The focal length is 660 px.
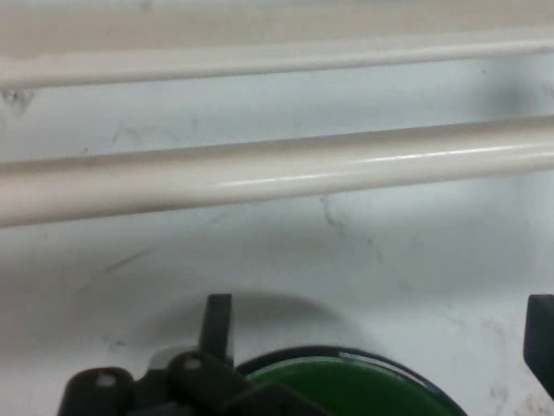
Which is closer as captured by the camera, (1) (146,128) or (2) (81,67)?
(2) (81,67)

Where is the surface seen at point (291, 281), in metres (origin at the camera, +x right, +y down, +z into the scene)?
(0.008, 0.039, 0.349)

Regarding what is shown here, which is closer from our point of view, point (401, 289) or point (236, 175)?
point (236, 175)

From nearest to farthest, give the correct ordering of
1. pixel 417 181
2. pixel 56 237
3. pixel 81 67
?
pixel 81 67
pixel 417 181
pixel 56 237

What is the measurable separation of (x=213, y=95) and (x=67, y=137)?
0.082 metres

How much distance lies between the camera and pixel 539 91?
16.01 inches

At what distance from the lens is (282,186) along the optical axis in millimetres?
233

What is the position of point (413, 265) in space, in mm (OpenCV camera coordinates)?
(75, 32, 363)

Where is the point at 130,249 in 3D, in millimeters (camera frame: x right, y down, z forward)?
(-75, 21, 339)

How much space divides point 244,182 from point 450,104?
0.207 meters

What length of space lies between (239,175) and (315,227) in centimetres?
13.6

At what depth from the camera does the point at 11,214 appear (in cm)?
21.2

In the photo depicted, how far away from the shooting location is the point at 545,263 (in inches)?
14.81

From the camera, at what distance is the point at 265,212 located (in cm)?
35.7

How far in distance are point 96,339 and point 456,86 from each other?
25.0 centimetres

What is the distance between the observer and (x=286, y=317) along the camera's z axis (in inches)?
13.50

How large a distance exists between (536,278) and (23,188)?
28.0 centimetres

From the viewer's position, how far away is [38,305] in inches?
12.75

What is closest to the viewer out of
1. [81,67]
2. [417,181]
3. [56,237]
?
[81,67]

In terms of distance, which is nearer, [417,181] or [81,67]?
[81,67]

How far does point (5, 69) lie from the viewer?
0.200m

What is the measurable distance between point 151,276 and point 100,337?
0.124 feet

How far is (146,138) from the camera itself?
35.7 cm
